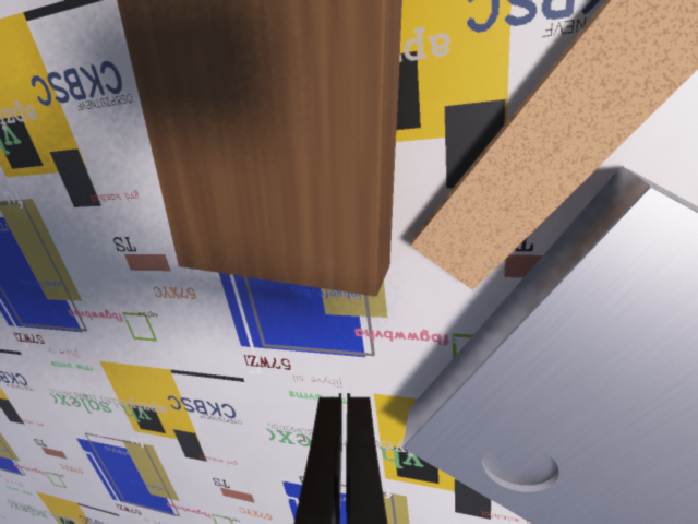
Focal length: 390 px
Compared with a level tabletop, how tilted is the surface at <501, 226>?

0 deg

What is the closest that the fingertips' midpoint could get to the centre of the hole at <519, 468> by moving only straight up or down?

0.089 m

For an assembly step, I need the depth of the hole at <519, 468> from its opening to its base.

0.003 m

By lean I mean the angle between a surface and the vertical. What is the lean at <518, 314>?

1 deg

